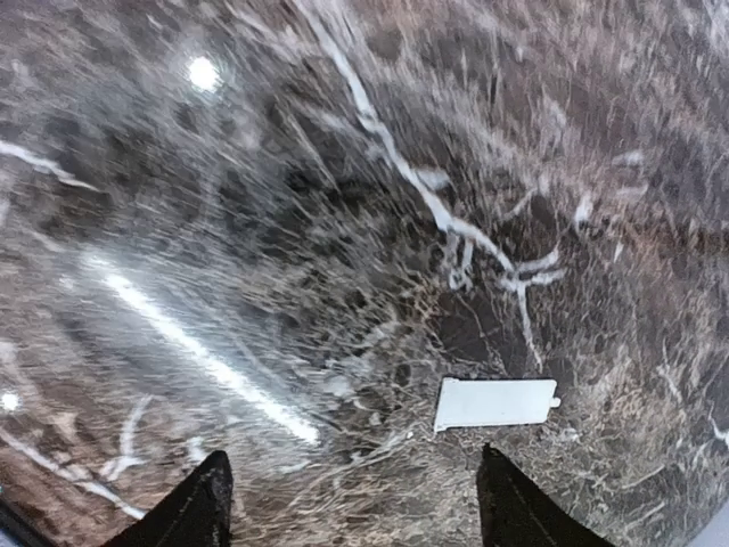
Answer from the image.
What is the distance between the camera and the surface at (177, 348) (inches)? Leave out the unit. 6.2
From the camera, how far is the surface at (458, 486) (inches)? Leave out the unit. 7.1
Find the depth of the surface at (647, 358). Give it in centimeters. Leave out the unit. 17.6
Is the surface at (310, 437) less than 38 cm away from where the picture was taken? yes
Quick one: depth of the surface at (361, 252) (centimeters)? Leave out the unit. 15.5
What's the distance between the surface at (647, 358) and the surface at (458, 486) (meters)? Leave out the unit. 0.129
